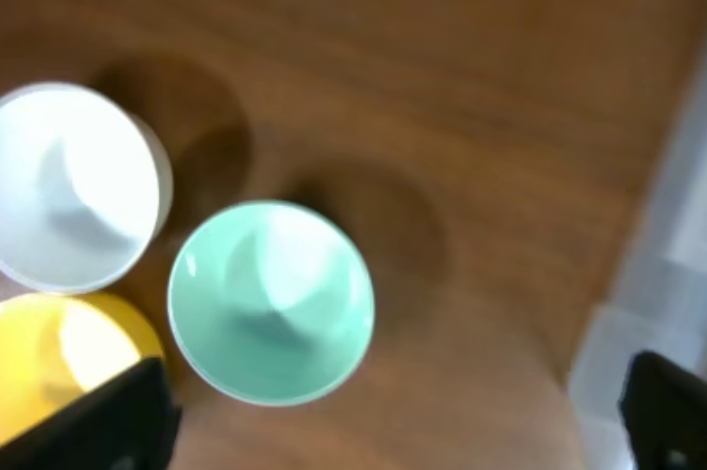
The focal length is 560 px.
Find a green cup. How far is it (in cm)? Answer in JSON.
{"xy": [272, 289], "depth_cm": 36.7}
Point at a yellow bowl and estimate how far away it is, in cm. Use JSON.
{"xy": [52, 342], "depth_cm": 37.5}
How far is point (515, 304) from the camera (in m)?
0.362
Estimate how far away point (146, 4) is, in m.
0.355
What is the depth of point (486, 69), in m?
0.349
